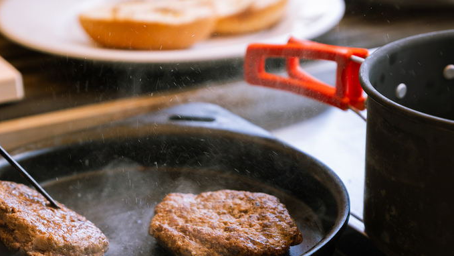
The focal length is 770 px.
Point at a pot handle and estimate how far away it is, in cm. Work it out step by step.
Location: (305, 80)
Edges: (246, 57), (358, 82)
Apparent size = sqrt((358 - 246)^2 + (82 - 57)^2) = 115 px
Real size ≈ 8.4 cm
Distance = focal length * real size / apparent size = 770 * 8.4 / 115 = 56.2 cm
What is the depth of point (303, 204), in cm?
53.4
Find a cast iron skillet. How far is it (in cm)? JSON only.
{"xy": [124, 218], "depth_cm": 54.4}
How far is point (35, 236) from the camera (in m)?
0.461
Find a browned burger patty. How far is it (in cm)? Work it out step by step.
Location: (225, 230)
Edges: (150, 222), (301, 238)
Apparent size = sqrt((301 - 150)^2 + (238 - 222)^2) = 152 px
Real size ≈ 9.6 cm
Distance = focal length * real size / apparent size = 770 * 9.6 / 152 = 48.6 cm
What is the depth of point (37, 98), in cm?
76.2
